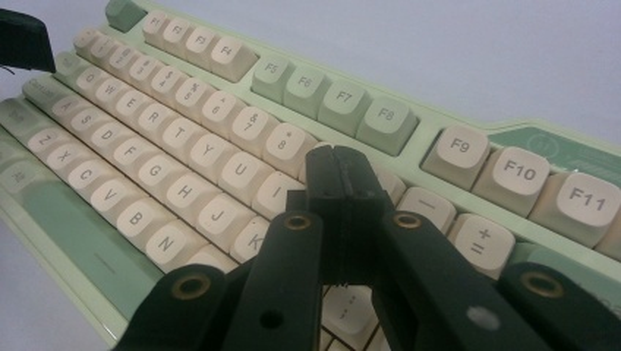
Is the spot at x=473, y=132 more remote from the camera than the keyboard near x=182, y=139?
No.

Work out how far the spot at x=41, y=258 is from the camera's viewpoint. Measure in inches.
5.0 in.

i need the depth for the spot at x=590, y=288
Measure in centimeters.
8.0 cm.

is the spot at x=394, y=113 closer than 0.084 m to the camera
No.

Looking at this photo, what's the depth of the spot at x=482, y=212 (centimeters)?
10.0 cm.

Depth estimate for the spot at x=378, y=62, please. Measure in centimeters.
18.0 cm.

